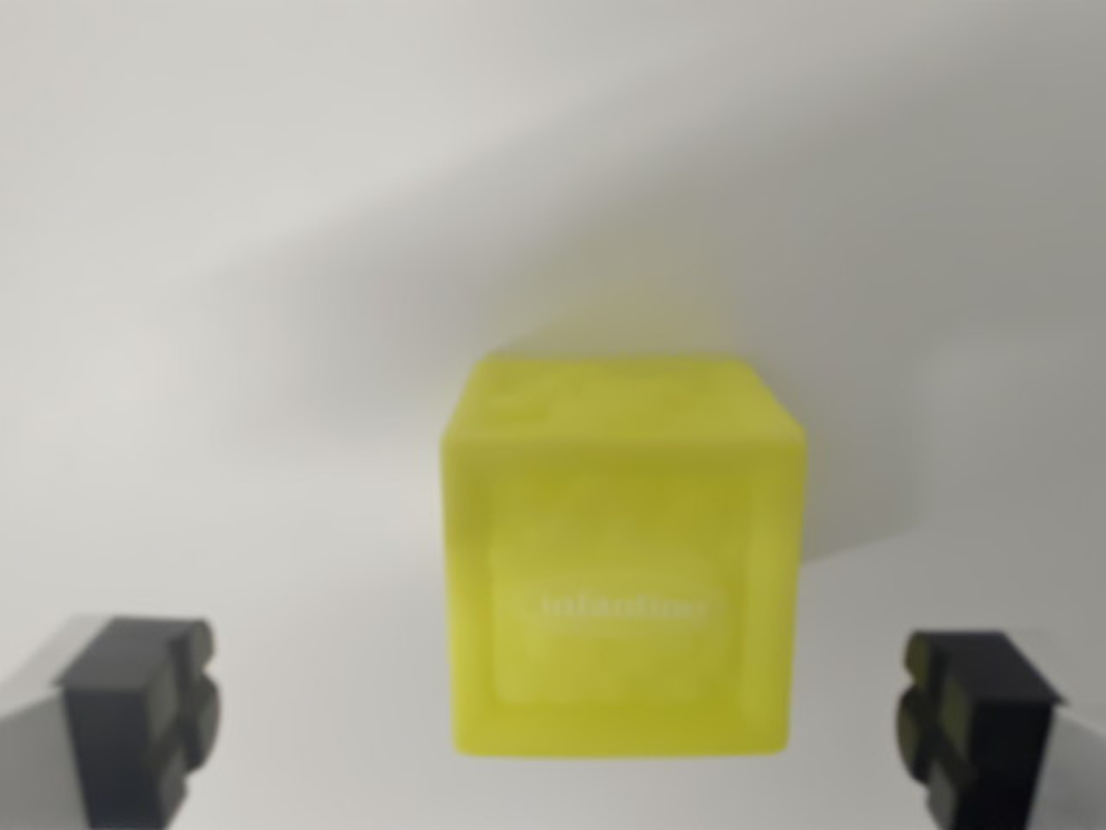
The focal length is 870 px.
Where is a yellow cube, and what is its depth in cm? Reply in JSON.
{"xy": [624, 491], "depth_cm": 12.9}
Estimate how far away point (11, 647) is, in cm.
19.7
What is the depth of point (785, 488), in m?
0.13
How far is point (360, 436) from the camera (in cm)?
18.3
